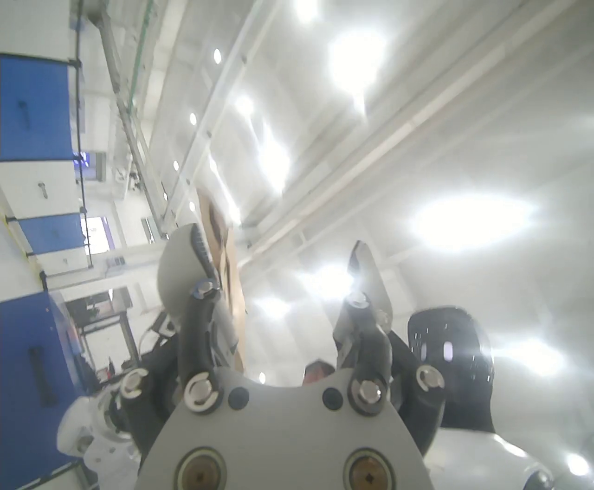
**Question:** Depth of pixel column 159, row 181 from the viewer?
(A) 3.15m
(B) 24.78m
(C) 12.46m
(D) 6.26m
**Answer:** (D)

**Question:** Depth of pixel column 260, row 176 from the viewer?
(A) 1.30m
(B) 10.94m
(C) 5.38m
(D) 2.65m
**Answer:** (C)

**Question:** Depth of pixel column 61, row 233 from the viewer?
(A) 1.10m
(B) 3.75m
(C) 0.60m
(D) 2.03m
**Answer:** (B)

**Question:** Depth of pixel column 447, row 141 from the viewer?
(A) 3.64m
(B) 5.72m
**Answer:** (A)

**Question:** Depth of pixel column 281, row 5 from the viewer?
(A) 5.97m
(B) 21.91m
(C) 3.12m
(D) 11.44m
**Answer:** (C)

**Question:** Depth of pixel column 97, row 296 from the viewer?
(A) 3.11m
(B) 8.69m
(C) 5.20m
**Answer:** (C)

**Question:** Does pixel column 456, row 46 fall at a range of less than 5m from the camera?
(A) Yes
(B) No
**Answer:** (A)

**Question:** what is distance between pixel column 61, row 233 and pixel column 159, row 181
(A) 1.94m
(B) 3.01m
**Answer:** (B)

